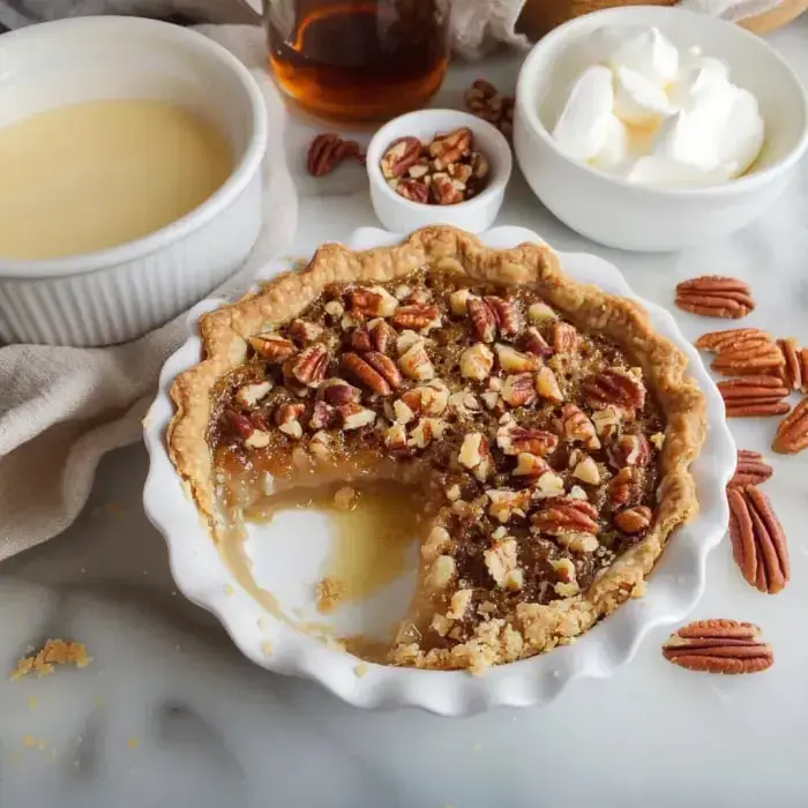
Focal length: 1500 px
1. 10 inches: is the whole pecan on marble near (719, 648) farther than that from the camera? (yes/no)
Yes.
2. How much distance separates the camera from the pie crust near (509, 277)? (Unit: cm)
I'd say 54.0 centimetres.
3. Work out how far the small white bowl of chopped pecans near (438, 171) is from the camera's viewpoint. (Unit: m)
Depth: 0.597 metres.
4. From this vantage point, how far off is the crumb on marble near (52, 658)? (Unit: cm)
Estimated at 49.4 centimetres.
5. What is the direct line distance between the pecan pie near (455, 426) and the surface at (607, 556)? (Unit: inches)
Close to 2.8 inches.
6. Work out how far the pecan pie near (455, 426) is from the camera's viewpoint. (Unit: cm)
51.3 centimetres or so.
